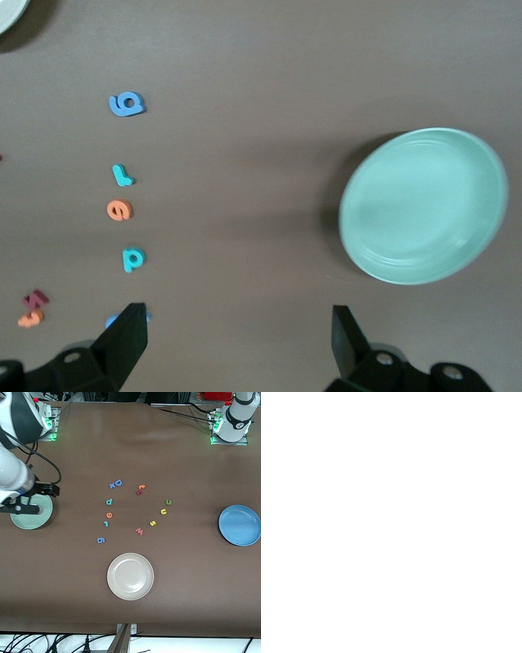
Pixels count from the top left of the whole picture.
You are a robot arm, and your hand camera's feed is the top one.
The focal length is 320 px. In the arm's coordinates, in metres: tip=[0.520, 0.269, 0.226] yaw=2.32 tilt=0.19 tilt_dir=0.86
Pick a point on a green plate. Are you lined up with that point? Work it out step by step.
Green plate: pixel (422, 205)
Where the gripper would land: (247, 189)
Offset right in the picture ≈ 0.215 m
Offset up in the picture ≈ -0.023 m
Picture right, in the arm's axes = (cos(yaw), sin(yaw)) = (cos(2.32), sin(2.32)) = (-0.681, 0.732)
Picture up, in the arm's axes = (-sin(yaw), cos(yaw)) = (-0.732, -0.681)
Move = offset right × picture right + offset up × picture up = 0.215 × (-0.681, 0.732) + (-0.023) × (-0.732, -0.681) = (-0.130, 0.173) m
Goal = tip + move = (0.520, 0.269) + (-0.130, 0.173) = (0.390, 0.442) m
Distance to move = √((-0.130)² + 0.173²) = 0.216 m
Lined up (within 0.02 m)? 0.216 ≥ 0.02, so no
